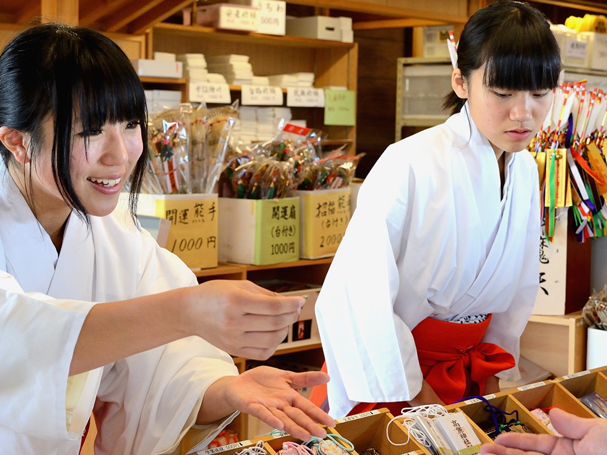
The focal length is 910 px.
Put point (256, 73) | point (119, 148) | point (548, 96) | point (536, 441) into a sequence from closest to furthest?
point (536, 441), point (119, 148), point (548, 96), point (256, 73)

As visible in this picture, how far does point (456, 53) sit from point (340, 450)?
4.10 ft

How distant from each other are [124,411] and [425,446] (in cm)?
57

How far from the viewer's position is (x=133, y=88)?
151 cm

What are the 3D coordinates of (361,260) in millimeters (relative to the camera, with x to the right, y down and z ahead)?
(145, 84, 2288)

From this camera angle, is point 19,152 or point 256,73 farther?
point 256,73

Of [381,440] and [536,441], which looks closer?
[536,441]

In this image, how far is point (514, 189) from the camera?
96.8 inches

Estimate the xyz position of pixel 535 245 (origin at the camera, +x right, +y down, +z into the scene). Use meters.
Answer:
(0.65, 0.05, 2.56)

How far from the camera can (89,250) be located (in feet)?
5.58

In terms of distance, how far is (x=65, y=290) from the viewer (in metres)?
1.65

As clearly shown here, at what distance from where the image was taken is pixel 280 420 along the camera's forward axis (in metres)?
1.42

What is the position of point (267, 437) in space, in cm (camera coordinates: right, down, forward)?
(-6, 36, 156)

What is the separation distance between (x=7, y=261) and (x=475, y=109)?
127cm

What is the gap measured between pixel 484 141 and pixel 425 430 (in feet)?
3.28

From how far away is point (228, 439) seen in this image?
7.24 ft

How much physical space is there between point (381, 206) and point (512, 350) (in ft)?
2.00

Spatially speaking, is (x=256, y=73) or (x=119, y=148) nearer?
(x=119, y=148)

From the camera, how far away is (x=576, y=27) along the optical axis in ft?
19.9

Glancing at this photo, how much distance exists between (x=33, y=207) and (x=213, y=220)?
179 cm

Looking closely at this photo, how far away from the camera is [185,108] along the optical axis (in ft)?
10.5

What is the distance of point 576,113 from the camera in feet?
9.63

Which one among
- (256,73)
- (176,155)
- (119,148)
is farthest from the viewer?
(256,73)
